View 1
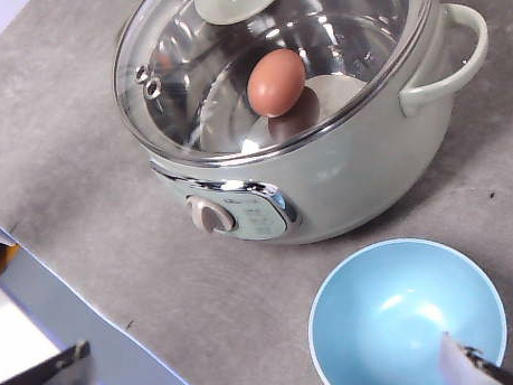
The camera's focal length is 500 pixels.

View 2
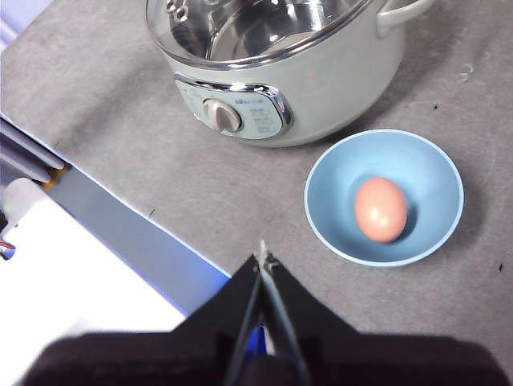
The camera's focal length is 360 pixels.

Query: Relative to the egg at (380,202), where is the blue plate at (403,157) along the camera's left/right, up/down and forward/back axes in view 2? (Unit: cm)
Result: Right: 2.6cm, up: 4.0cm and forward: 1.6cm
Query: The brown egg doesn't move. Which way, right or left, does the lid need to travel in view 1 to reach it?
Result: Right
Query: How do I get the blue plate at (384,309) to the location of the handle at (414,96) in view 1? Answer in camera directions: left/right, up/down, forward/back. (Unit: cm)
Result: Right: 0.5cm, up: 13.5cm and back: 6.1cm
